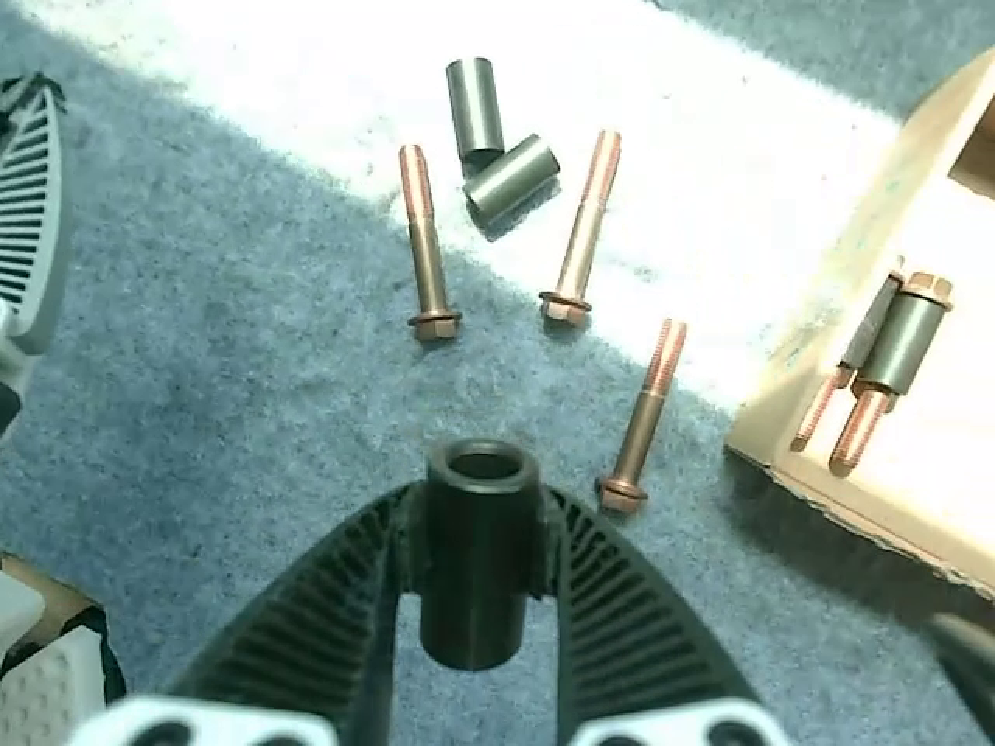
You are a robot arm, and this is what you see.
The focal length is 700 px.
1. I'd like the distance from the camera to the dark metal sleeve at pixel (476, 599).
~12 cm
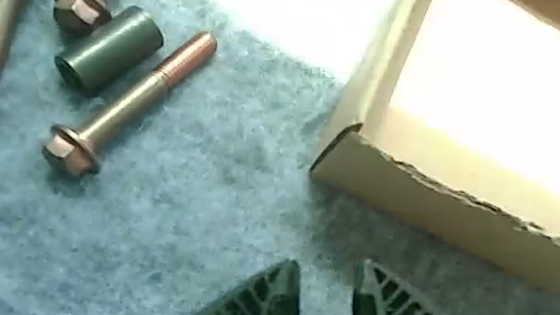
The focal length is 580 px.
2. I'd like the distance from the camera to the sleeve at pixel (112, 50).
~20 cm
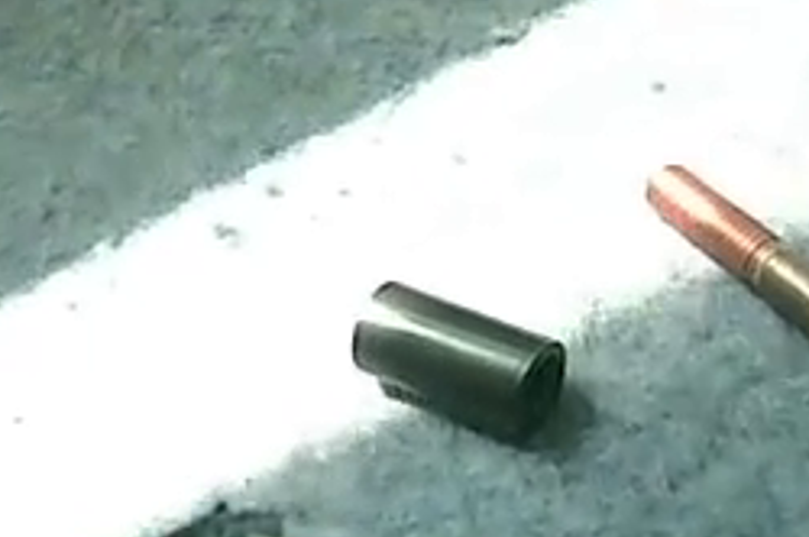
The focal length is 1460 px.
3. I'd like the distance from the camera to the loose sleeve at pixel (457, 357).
~25 cm
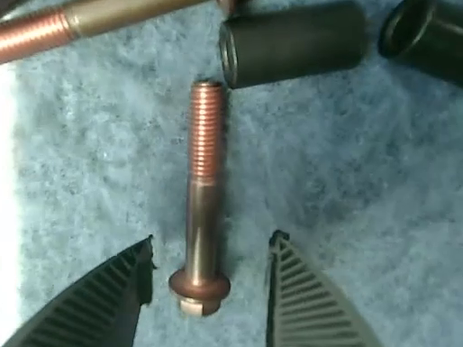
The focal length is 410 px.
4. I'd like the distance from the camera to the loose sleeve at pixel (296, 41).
~10 cm
